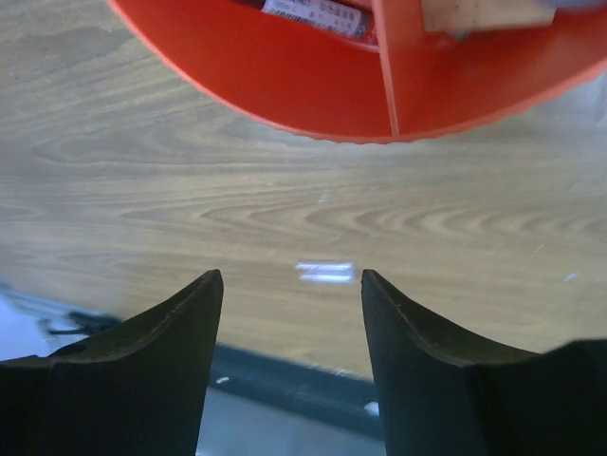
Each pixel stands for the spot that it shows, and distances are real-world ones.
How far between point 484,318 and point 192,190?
0.729ft

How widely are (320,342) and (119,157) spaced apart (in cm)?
23.0

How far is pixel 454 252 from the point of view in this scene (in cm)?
21.9

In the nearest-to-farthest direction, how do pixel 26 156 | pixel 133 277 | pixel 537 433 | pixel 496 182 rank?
pixel 537 433 → pixel 496 182 → pixel 26 156 → pixel 133 277

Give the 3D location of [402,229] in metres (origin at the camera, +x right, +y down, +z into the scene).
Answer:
(0.058, 0.000, 0.223)

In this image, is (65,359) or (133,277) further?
(133,277)

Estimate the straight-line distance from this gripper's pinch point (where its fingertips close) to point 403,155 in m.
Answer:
0.092

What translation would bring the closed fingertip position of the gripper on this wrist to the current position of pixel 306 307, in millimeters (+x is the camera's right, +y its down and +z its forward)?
(7, 45, 163)

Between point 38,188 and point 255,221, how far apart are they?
253 mm

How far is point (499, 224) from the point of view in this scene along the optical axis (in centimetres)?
19.6

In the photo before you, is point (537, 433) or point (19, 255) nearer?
point (537, 433)

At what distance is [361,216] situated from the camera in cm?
22.9

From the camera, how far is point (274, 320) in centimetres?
34.6

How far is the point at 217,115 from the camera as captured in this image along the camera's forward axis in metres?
0.224

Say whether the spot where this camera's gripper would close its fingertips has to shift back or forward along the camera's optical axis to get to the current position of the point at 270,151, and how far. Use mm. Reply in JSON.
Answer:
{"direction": "forward", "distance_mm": 76}

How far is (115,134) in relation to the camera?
0.271 meters

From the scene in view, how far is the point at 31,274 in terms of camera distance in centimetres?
53.4

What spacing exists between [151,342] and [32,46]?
26.9cm

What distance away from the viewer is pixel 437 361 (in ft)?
0.206

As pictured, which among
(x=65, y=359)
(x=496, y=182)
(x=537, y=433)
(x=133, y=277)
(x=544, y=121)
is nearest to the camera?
(x=537, y=433)

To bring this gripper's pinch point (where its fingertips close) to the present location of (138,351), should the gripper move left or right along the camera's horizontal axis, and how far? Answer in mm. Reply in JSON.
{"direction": "left", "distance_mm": 28}

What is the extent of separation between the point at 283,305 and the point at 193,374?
217 millimetres

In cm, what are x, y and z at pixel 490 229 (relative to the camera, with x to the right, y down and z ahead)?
(10.0, 0.0, 20.0)

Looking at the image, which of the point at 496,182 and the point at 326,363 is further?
the point at 326,363

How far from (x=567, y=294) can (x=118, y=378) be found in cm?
22.8

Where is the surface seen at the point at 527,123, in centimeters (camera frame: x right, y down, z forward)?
(9.7, -4.6, 16.1)

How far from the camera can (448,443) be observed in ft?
0.214
